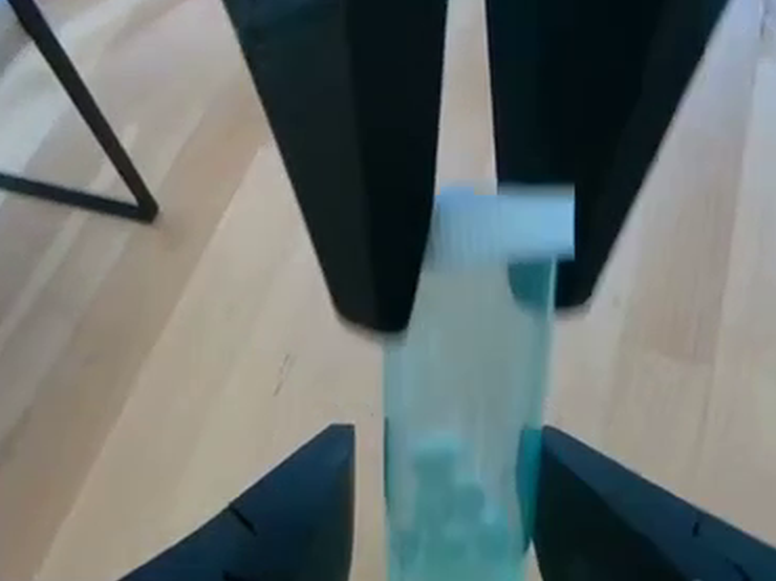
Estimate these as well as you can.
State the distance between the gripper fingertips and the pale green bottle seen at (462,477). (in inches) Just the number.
0.6
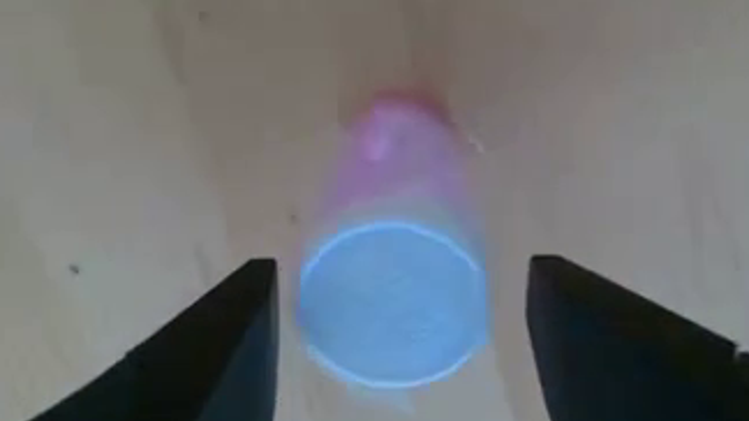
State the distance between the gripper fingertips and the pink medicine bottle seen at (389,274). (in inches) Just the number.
0.3
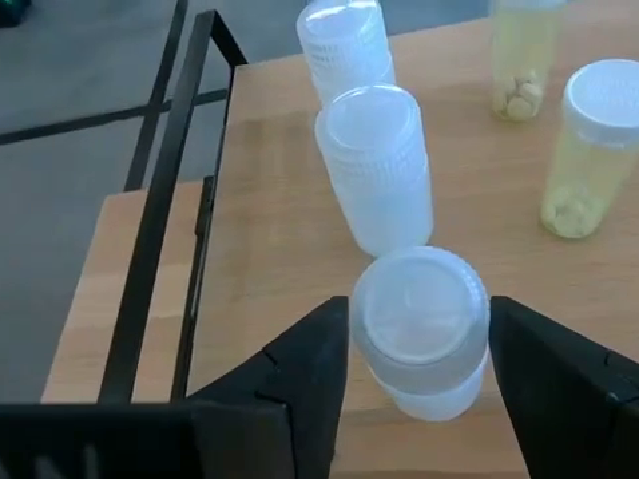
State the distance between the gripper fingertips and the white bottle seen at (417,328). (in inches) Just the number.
0.7
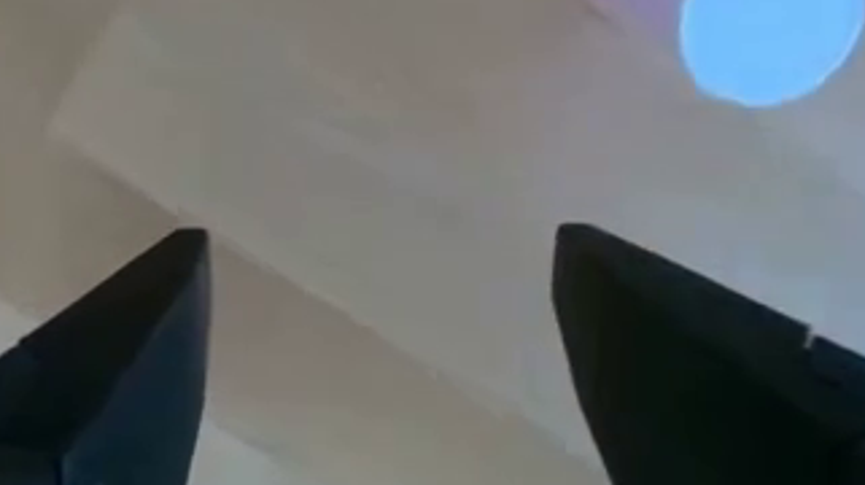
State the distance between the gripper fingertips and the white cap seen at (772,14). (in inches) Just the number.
2.8
